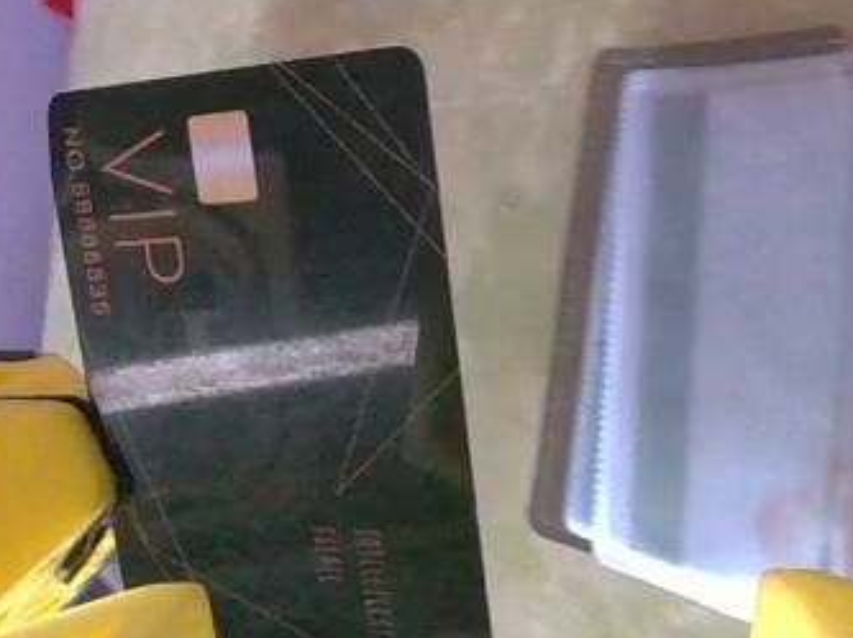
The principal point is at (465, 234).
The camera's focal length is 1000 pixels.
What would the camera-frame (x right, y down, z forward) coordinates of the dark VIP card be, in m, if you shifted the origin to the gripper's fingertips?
(-0.025, -0.017, 0.032)
